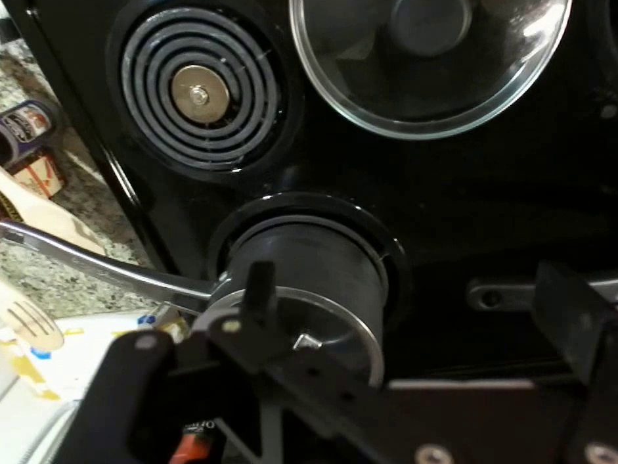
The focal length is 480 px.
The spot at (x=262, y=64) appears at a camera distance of 41.9 centimetres.
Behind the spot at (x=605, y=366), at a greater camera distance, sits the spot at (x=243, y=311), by 3.4 centimetres.
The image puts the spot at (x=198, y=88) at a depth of 43.9 centimetres.
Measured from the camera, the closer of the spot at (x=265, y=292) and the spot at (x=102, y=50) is the spot at (x=265, y=292).
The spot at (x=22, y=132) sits 49.1 centimetres from the camera.
